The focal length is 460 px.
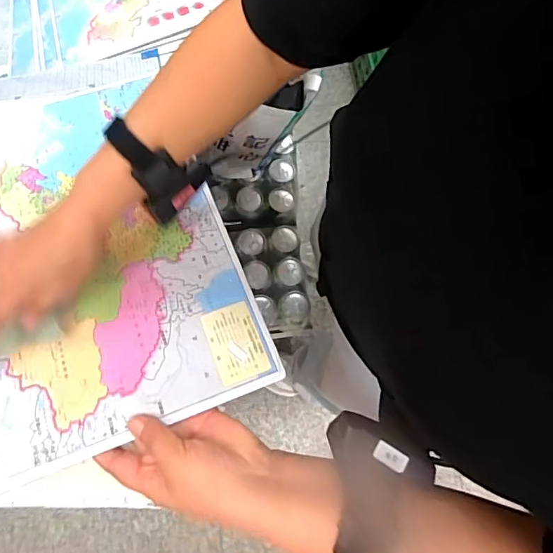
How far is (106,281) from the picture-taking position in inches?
16.73

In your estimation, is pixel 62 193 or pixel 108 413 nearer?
pixel 108 413

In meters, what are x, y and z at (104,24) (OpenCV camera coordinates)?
(-0.263, -0.382, 0.620)

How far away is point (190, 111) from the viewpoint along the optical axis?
0.343 m

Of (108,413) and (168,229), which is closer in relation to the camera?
(108,413)

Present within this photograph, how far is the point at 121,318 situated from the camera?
1.366 feet

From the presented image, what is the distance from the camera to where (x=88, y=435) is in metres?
0.382

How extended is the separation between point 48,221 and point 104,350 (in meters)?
0.123

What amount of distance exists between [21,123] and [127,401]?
0.321 m

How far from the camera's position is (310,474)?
1.210 ft

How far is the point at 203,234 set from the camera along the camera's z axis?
17.83 inches

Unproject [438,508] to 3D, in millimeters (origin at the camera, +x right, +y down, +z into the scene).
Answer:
(103, 150, 362)

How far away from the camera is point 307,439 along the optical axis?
1.292 meters

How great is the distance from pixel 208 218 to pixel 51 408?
217mm

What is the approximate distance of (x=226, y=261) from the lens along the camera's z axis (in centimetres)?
44.7

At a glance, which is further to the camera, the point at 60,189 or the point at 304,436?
the point at 304,436

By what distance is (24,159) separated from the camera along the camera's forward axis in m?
0.448

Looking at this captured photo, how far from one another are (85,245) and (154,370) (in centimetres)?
12.1

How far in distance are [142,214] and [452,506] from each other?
0.340 m

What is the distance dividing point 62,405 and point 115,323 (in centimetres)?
7.7

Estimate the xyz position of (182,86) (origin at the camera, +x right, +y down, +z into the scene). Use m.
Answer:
(-0.075, -0.147, 0.333)

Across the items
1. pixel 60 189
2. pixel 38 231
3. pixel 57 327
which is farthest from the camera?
pixel 60 189

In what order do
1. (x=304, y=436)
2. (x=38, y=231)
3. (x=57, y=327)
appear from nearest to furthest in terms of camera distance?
(x=38, y=231)
(x=57, y=327)
(x=304, y=436)
